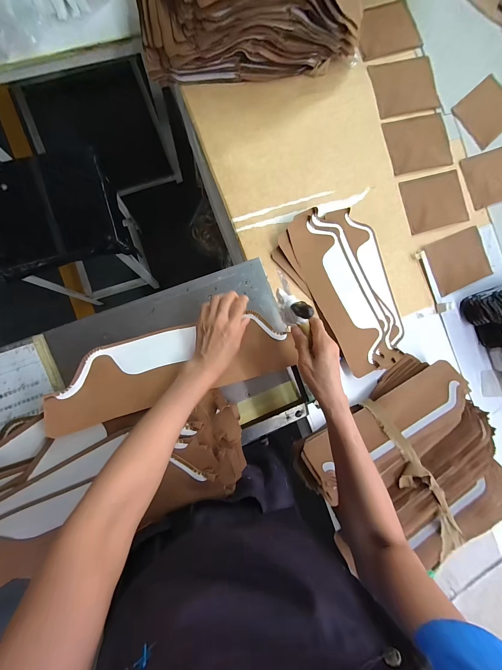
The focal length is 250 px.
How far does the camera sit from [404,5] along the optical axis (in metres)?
0.73

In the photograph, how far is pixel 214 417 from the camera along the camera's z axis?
1.376 ft

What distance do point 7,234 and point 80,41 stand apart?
0.56m

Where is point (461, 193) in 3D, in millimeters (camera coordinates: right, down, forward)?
(595, -400, 718)

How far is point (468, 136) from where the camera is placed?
71.9 cm

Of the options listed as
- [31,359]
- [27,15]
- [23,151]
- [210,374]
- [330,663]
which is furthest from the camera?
[23,151]

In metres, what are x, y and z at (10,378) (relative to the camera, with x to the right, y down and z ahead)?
(-0.402, 0.073, 0.425)

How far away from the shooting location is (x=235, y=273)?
48.5cm

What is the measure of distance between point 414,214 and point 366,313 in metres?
0.31

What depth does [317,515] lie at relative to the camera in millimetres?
574

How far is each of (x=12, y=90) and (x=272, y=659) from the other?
2.16 metres

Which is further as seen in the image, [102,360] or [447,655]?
[102,360]

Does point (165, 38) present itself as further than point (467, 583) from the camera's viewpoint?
No

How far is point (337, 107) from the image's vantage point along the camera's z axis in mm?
680

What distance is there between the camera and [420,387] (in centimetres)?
61.1

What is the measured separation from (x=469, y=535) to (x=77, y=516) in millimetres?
794

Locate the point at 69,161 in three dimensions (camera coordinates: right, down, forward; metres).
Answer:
(-0.568, -0.540, 0.792)

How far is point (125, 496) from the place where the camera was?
0.27m

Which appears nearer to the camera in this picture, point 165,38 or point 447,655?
point 447,655

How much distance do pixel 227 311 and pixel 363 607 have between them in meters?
0.36

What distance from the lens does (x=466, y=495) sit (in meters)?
0.57

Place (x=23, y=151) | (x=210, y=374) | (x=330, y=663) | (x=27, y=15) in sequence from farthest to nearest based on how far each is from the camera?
1. (x=23, y=151)
2. (x=27, y=15)
3. (x=210, y=374)
4. (x=330, y=663)

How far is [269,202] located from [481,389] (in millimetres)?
757
